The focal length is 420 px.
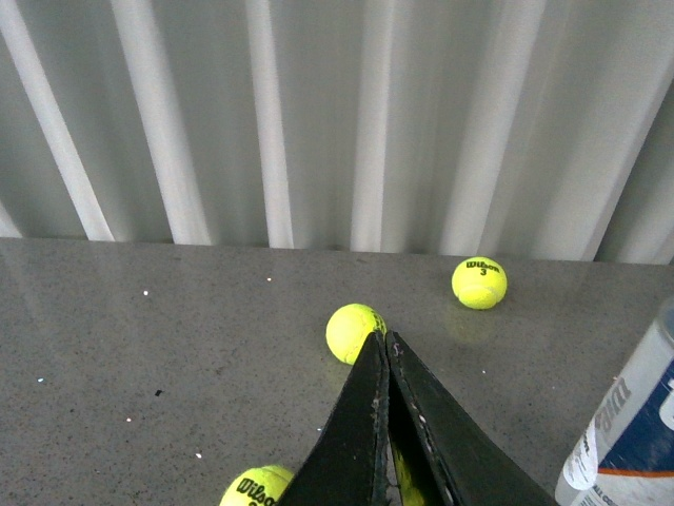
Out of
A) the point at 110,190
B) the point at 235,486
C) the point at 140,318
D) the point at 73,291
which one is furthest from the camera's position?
the point at 110,190

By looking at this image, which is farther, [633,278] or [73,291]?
[633,278]

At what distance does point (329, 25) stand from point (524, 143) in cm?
29.5

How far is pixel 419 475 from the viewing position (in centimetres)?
6.7

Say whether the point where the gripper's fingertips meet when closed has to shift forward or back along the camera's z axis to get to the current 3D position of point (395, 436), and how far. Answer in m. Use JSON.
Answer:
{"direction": "back", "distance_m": 0.022}

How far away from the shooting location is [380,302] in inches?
22.36

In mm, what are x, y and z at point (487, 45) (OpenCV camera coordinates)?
(178, -252, 494)

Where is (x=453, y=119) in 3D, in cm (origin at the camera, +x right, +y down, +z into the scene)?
(15.4, -18.4, 55.3)

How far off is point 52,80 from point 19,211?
0.257 metres

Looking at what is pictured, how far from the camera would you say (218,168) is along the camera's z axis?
607mm

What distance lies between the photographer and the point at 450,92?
53.3 cm

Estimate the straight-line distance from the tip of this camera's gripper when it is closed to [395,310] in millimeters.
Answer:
460

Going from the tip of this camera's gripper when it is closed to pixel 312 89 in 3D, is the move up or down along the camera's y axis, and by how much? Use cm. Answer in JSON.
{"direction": "up", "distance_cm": 23.6}

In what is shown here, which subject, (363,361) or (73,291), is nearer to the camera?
(363,361)

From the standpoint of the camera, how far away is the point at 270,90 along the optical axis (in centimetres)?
51.7

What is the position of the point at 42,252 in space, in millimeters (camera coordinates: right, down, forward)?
(-450, -10, 637)

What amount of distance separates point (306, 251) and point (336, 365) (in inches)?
9.45

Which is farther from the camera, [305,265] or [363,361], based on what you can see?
[305,265]

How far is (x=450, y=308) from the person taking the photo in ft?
1.849

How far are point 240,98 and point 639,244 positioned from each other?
63.0cm

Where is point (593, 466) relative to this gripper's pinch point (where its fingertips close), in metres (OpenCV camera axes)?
(0.173, 0.125, 0.193)

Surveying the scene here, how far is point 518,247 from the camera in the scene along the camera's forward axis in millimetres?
674

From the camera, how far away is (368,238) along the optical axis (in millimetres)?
650

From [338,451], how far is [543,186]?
0.636 meters

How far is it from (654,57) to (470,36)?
21.4 centimetres

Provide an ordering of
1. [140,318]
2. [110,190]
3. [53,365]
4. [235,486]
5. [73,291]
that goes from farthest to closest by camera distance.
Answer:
[110,190], [73,291], [140,318], [53,365], [235,486]

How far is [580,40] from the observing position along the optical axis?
1.611 feet
